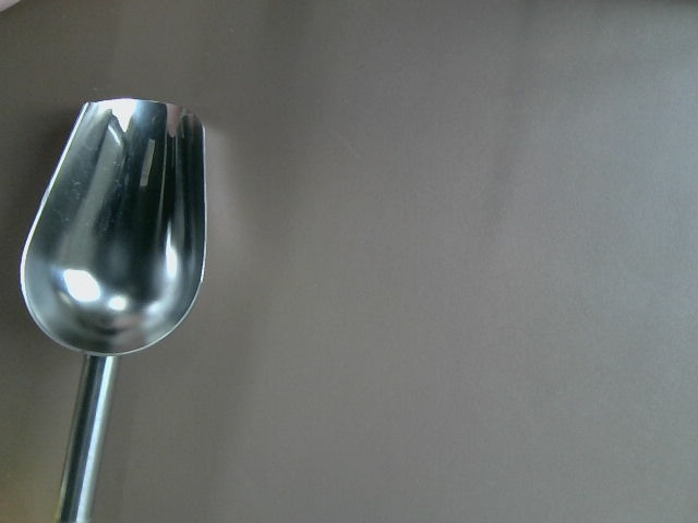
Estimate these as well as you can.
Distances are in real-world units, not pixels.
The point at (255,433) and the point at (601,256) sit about 24.6 cm from each other.
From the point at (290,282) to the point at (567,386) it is 18.9 cm.
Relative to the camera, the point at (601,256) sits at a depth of 31.5 cm.
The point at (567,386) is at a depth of 32.3 cm.
